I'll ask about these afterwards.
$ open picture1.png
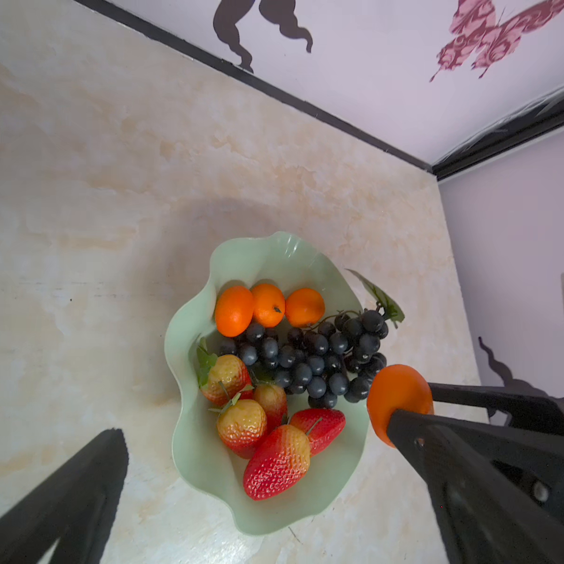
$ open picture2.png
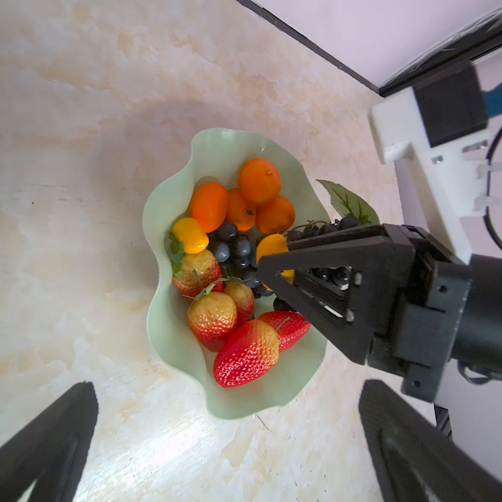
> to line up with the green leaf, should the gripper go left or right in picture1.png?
right
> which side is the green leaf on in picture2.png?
right
